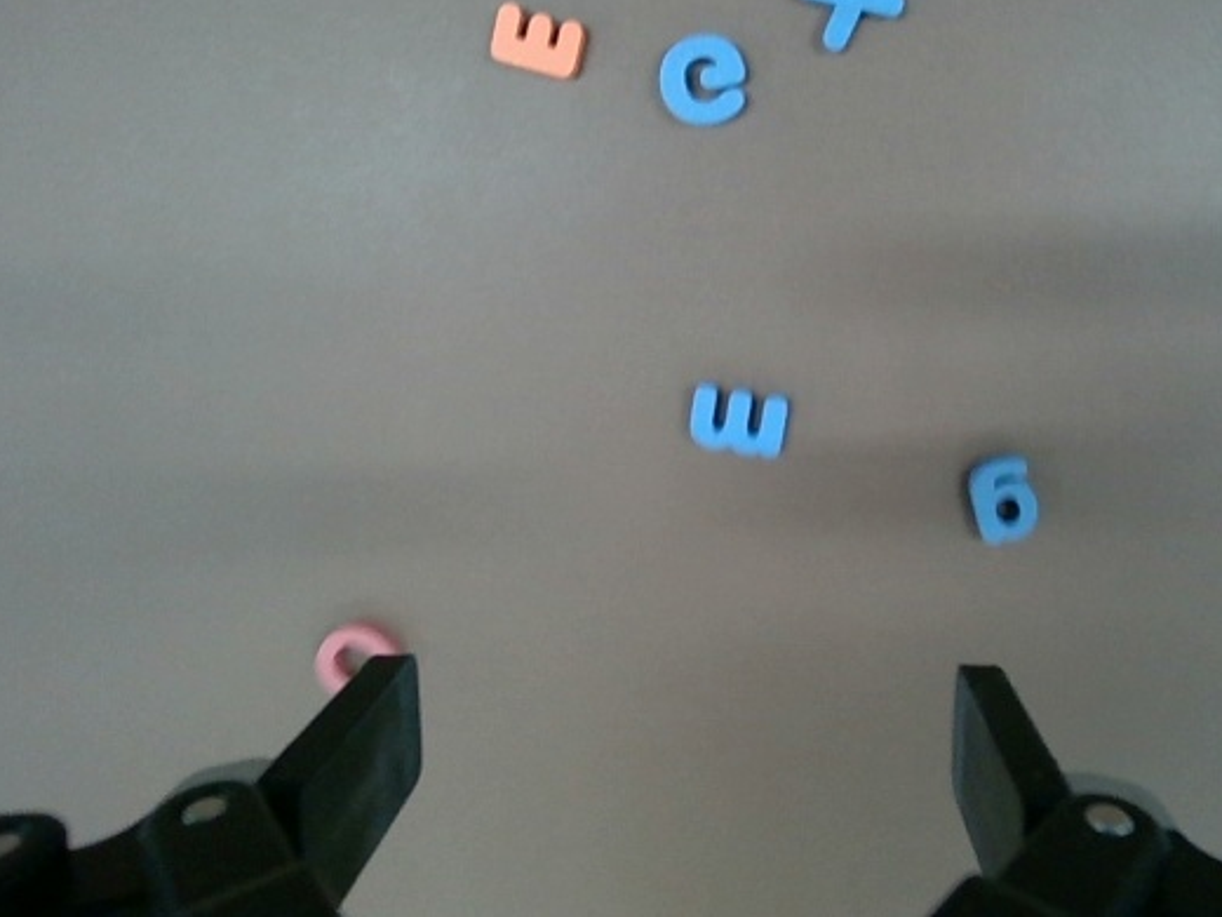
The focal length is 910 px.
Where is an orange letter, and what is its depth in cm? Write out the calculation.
Location: (541, 48)
Endpoints: (495, 29), (581, 53)
Apparent size = √((581 - 495)² + (53 - 29)²) = 89 px
Real size ≈ 3.2 cm
Depth = focal length × real size / apparent size = 910 × 3.2 / 89 = 32.7 cm
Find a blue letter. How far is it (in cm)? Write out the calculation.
Location: (720, 104)
Endpoints: (703, 34), (703, 125)
Apparent size = 125 - 34 = 91 px
Real size ≈ 3.3 cm
Depth = focal length × real size / apparent size = 910 × 3.3 / 91 = 33.0 cm
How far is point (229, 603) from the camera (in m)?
0.379
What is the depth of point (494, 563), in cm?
37.5
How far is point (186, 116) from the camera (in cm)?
34.4
